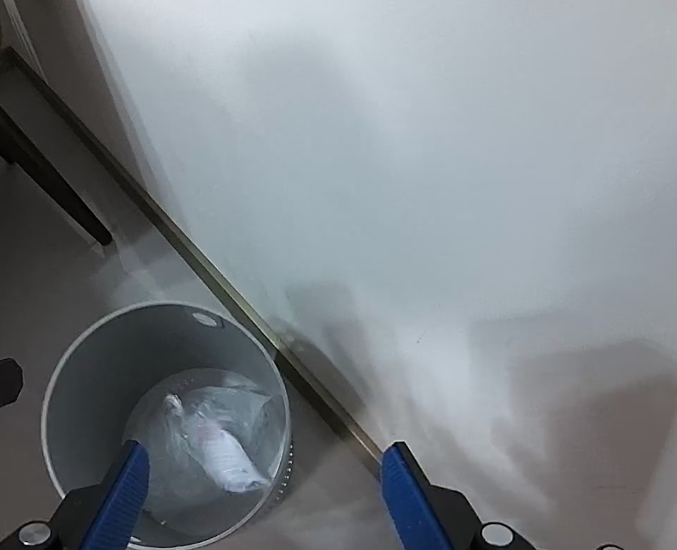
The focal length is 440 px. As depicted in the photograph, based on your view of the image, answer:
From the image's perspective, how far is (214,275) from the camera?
0.595 metres

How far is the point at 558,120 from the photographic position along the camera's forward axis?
124mm

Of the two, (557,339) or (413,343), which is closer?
(557,339)

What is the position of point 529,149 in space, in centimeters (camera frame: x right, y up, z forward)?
(6.9, 4.6, 14.0)

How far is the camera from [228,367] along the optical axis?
475mm

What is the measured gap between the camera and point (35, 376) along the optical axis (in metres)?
0.550

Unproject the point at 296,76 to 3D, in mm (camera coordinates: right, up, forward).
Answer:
(-18, 104, 209)

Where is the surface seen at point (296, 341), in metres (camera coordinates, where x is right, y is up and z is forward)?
(-0.049, -0.078, 0.500)

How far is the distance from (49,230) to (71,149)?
21.5cm

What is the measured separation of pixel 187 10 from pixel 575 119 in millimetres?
237

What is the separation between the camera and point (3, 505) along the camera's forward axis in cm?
44.3

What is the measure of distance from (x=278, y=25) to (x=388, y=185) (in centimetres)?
9.8

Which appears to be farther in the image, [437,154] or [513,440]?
[513,440]

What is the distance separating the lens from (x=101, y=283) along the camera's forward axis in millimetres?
639

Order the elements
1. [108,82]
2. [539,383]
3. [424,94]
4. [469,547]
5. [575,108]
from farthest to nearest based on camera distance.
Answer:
[108,82], [539,383], [424,94], [575,108], [469,547]

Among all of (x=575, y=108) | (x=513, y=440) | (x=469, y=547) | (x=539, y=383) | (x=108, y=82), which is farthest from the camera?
(x=108, y=82)

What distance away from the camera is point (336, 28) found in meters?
0.169

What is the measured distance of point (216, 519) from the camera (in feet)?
1.385

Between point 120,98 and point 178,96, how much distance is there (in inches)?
6.85

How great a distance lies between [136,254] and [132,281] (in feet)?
0.174

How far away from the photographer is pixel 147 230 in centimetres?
69.4

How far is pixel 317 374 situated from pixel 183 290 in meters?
0.276

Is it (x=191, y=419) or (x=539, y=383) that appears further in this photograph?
(x=191, y=419)
